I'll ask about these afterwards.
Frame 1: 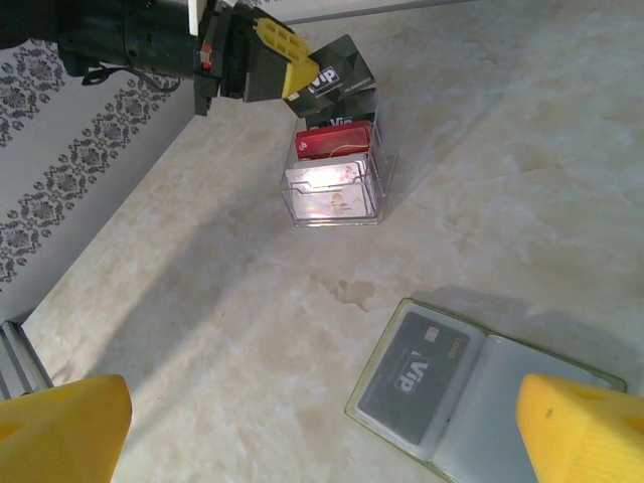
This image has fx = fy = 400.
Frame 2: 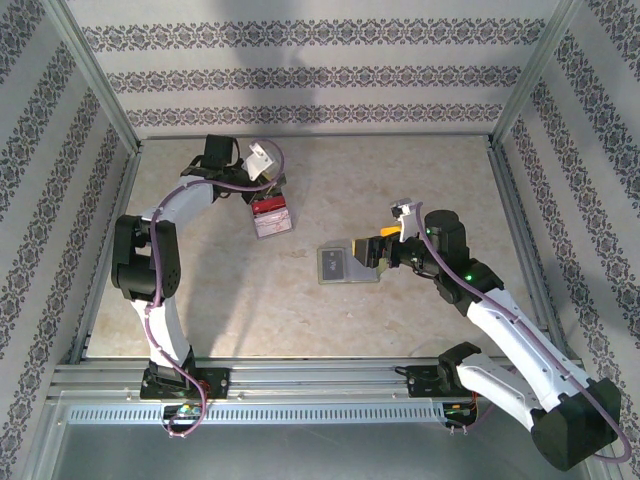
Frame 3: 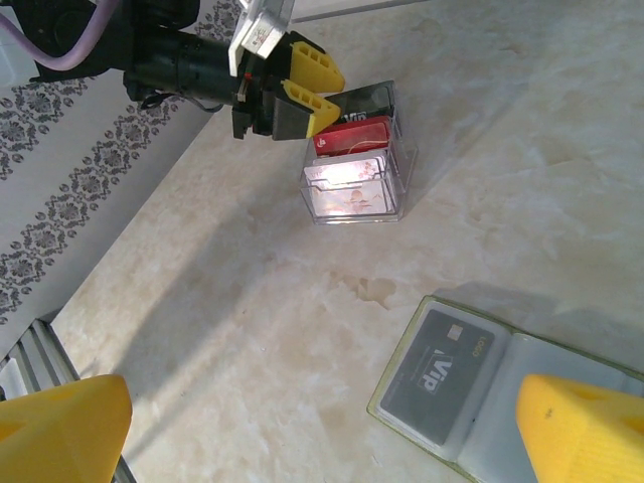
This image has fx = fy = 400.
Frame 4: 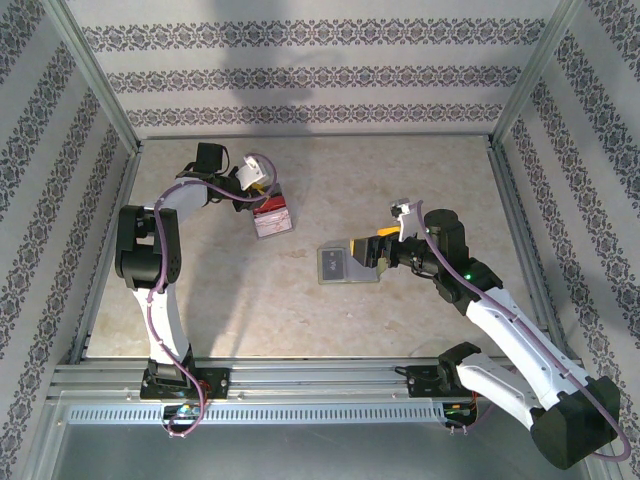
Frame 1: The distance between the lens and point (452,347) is 11.3 inches.
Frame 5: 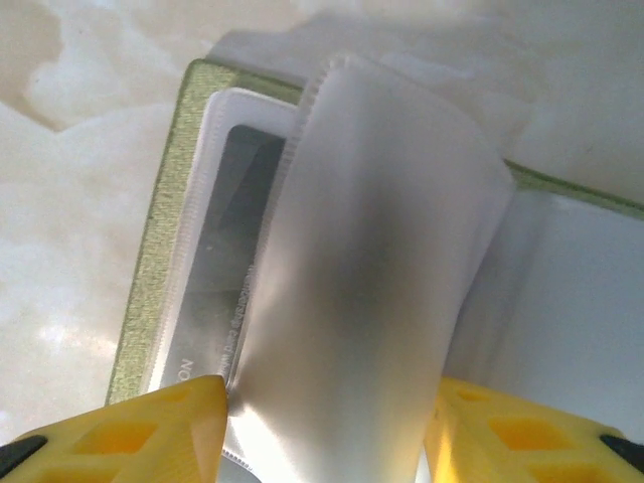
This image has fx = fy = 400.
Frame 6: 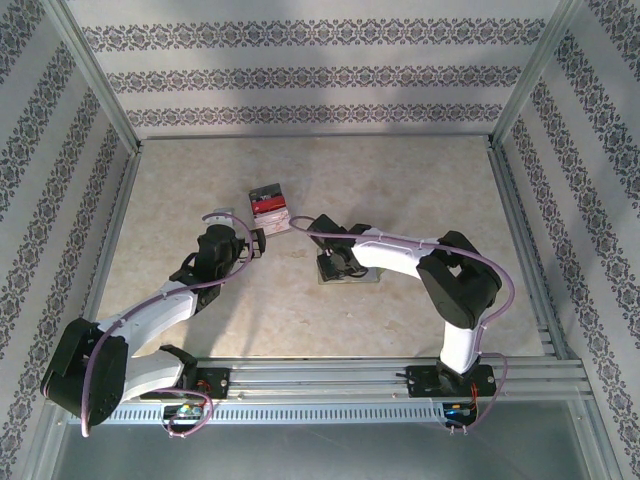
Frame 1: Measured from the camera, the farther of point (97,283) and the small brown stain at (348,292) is point (97,283).
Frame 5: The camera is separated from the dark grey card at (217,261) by 3.4 inches.
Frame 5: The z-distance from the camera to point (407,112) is 3.3 inches.
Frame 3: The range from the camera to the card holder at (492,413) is 10.0 inches.
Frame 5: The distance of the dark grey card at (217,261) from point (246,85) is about 1.5 inches.
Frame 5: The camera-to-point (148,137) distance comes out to 3.6 inches.
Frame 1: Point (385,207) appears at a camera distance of 15.8 inches.
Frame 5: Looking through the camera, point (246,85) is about 3.4 inches away.
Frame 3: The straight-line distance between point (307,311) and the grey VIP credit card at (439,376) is 5.8 inches.
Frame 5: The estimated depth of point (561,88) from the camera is 3.6 inches.
